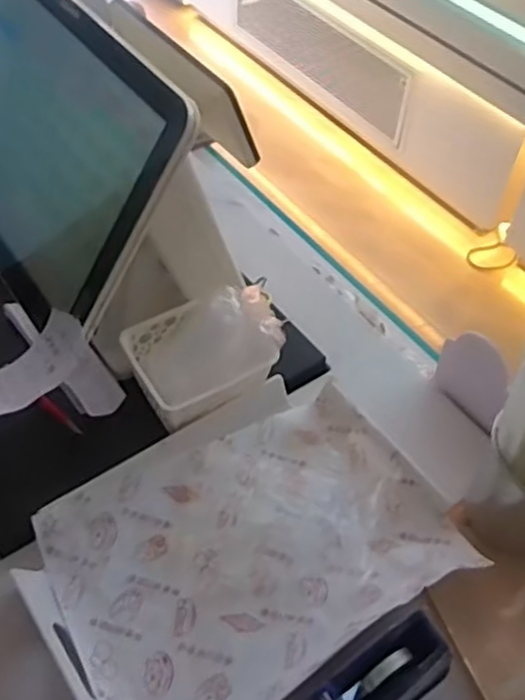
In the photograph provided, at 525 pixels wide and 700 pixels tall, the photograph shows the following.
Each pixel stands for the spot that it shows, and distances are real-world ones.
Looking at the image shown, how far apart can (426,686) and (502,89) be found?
193.0 cm

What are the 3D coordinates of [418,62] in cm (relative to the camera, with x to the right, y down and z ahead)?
(55.0, -101.4, 232.3)

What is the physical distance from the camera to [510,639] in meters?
0.637

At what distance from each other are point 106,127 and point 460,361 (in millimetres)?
479

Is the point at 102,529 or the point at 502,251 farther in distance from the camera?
the point at 502,251

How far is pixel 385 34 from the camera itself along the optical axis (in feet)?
8.056

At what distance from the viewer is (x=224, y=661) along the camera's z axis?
24.01 inches

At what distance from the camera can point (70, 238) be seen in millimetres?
571

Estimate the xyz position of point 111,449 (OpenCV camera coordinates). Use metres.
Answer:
(-0.167, 0.111, 0.757)

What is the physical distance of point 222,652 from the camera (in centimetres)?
61.7

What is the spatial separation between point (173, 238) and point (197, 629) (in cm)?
38.2

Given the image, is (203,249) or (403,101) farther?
(403,101)

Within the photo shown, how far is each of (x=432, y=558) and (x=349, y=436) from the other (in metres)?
0.170

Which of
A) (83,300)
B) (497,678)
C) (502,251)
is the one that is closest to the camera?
(83,300)

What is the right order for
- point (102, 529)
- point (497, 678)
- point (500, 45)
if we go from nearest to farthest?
point (497, 678) → point (102, 529) → point (500, 45)

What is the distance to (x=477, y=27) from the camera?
81.67 inches

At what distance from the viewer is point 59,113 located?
1.939ft

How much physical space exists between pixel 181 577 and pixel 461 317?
1.852m

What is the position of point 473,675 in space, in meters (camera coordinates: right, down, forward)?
(0.196, 0.302, 0.608)

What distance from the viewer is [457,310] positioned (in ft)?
7.607

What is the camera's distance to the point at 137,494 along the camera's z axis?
705 mm

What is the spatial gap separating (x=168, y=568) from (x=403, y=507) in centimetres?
25.0
